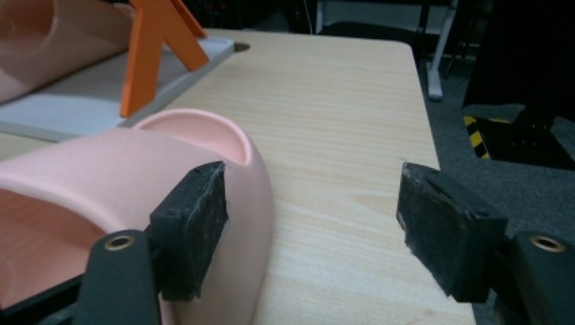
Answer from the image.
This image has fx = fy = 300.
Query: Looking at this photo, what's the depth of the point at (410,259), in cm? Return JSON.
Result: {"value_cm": 15.6}
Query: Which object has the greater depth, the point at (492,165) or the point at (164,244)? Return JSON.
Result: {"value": "point at (492,165)"}
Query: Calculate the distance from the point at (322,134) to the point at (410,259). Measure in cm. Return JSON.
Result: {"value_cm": 12.4}
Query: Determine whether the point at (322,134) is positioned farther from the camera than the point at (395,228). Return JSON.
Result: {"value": true}
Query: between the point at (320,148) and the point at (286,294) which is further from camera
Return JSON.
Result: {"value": "point at (320,148)"}
